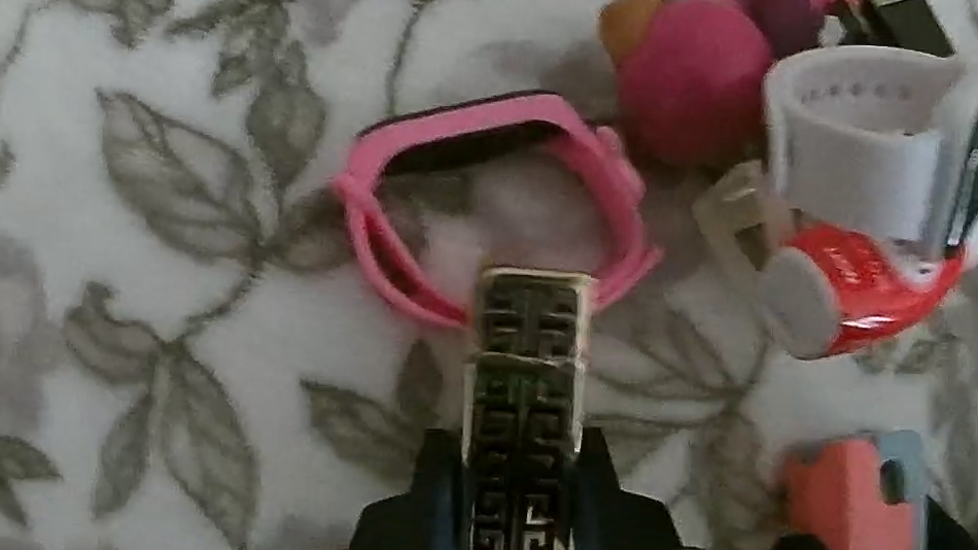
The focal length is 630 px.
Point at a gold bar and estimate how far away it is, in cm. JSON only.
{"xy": [522, 385], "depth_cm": 10.6}
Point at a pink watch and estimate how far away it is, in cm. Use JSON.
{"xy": [465, 134], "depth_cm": 12.2}
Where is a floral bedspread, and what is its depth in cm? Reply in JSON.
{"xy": [47, 23], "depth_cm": 12.7}
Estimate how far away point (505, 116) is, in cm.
12.2
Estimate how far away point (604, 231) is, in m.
0.141
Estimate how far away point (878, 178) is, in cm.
8.4
